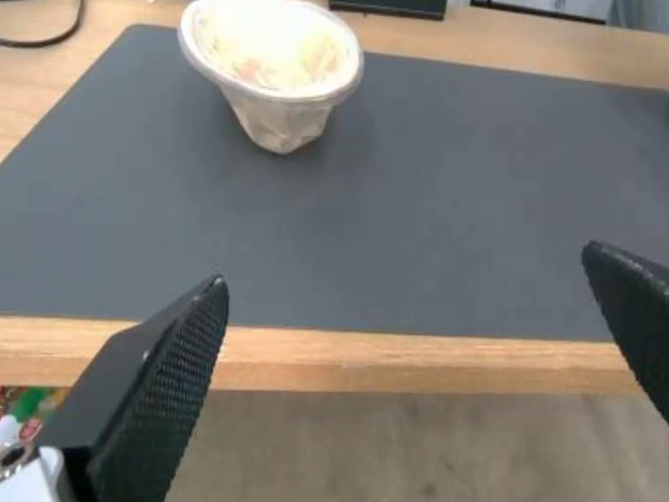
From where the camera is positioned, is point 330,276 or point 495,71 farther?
point 495,71

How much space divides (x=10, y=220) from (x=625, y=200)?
1.621ft

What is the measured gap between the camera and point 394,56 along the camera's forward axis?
1.864 feet

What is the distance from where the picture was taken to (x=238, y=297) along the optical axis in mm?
270

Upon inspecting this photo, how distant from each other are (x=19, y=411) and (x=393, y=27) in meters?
0.730

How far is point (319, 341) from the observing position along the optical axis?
0.252m

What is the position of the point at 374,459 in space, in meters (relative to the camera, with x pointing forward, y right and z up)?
(1.037, 0.098, -0.376)

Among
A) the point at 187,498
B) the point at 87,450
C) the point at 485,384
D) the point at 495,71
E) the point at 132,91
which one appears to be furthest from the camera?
the point at 187,498

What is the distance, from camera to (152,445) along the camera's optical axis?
81 mm

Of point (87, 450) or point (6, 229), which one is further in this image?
point (6, 229)

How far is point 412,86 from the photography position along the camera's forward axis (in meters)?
0.509

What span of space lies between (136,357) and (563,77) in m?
0.638

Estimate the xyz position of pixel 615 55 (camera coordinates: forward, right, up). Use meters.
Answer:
(0.665, 0.467, 0.244)

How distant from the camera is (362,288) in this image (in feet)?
0.931

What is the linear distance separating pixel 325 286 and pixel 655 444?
1.355 metres

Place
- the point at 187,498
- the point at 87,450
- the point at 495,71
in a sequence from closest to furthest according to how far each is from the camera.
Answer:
the point at 87,450 → the point at 495,71 → the point at 187,498

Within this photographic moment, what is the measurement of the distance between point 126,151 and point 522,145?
0.376m

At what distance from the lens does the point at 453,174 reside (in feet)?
1.272

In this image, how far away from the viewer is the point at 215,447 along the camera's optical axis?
39.58 inches

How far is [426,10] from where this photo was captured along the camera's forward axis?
69.5cm

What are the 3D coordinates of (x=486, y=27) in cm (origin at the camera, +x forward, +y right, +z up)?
(69.6, 25.7, 28.3)

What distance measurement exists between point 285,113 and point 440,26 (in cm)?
45.2

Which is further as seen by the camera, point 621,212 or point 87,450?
point 621,212
